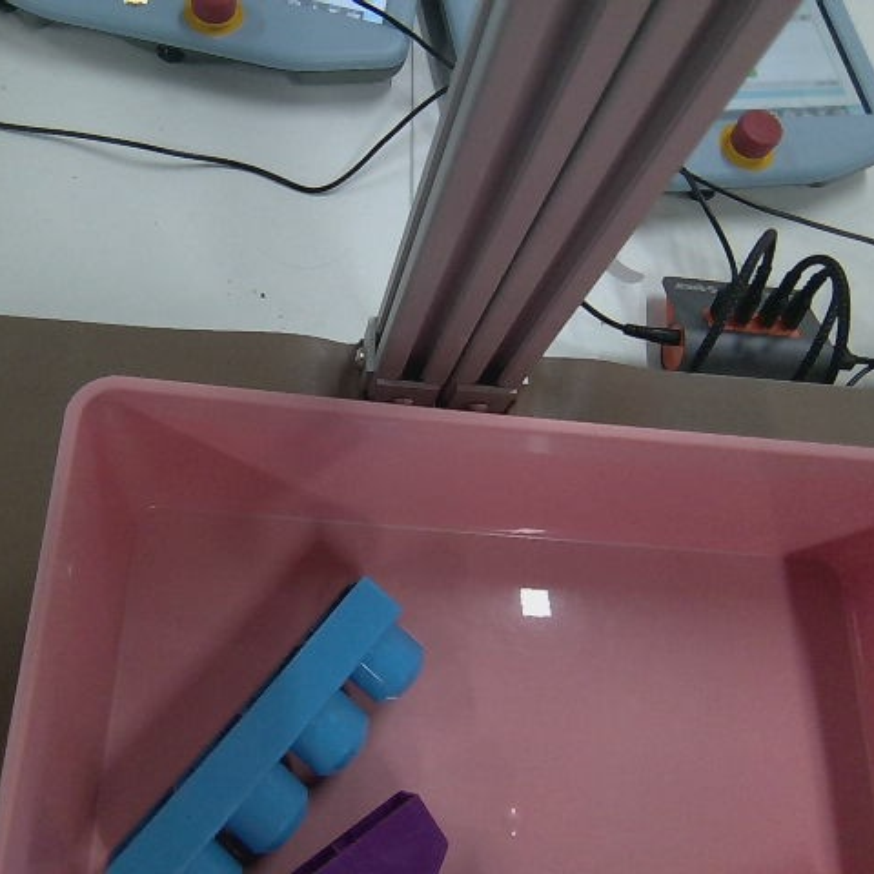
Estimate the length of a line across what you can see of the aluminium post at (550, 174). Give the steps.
Real size ≈ 6.8 cm
Edge pixels: (443, 97), (630, 232)
Size in pixels = √((630 - 443)² + (232 - 97)²) = 231 px
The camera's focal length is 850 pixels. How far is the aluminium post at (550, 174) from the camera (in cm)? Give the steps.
Depth = focal length × real size / size in pixels = 850 × 6.8 / 231 = 25.0 cm
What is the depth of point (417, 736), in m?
0.321
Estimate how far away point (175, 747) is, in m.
0.308
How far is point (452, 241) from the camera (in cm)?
25.5
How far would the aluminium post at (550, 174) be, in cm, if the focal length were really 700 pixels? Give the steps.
Depth = focal length × real size / size in pixels = 700 × 6.8 / 231 = 20.6 cm
